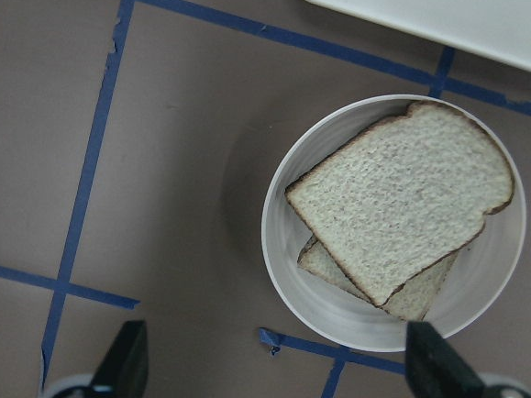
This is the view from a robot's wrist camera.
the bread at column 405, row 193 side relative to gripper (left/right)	right
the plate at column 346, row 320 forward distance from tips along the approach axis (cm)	16.6
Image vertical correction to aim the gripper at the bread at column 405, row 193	up
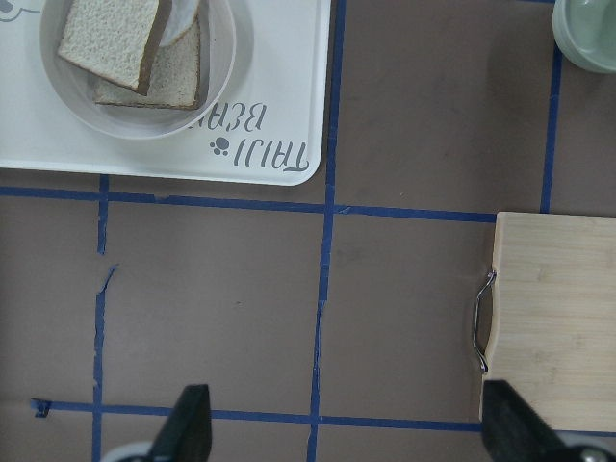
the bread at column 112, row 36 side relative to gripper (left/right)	left
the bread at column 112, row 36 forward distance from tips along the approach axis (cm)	29.6
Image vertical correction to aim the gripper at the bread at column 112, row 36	up
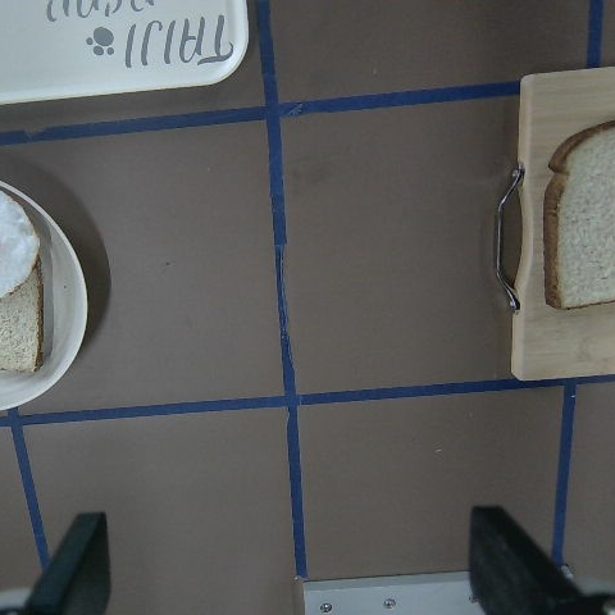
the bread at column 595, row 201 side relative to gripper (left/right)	right
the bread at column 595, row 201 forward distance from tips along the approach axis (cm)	29.3
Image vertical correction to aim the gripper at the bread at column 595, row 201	up
